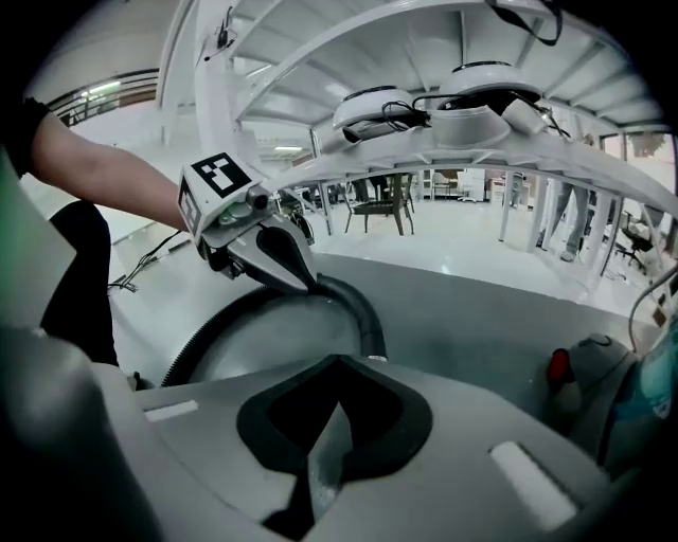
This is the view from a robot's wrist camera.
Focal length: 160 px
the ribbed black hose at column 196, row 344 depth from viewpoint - 23.8 cm
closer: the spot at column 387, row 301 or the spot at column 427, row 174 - the spot at column 387, row 301
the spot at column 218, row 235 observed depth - 14.2 cm
